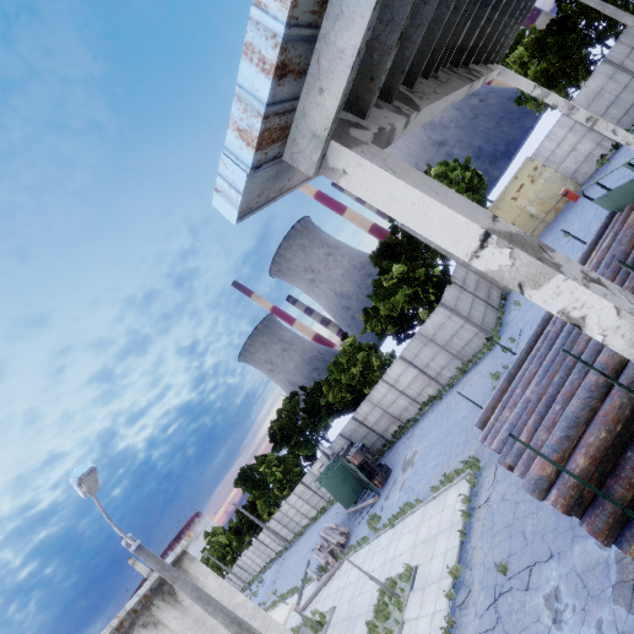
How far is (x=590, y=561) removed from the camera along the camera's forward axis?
28.0 feet

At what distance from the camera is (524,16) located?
37.5 feet

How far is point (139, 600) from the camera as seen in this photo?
13.9 metres

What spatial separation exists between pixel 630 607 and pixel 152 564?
10159mm

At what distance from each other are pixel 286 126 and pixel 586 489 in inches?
247

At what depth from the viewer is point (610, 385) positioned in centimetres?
557

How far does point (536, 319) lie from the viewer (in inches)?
739

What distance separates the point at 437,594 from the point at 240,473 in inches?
1813

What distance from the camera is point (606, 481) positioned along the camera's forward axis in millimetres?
5582

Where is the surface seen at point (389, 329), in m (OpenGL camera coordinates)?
(5.77, -0.88, -30.67)

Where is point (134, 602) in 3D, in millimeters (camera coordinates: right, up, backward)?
(-5841, -9164, -13421)

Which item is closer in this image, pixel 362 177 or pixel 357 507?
pixel 362 177

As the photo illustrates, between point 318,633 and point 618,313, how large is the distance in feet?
85.6

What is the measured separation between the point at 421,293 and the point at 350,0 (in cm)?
2488

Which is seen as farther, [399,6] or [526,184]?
[526,184]

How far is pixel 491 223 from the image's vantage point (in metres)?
2.97

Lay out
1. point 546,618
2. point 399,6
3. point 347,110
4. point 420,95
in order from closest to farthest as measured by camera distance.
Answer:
point 399,6 < point 347,110 < point 420,95 < point 546,618

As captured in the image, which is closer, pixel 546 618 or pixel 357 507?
pixel 546 618

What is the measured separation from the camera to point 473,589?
38.5ft

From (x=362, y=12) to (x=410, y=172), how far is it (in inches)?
46.5

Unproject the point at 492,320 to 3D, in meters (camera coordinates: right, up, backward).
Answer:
(11.09, -0.17, -24.29)

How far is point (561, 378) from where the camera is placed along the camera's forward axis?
6.43 metres

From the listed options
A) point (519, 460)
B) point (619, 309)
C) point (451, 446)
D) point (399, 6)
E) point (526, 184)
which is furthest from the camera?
point (526, 184)
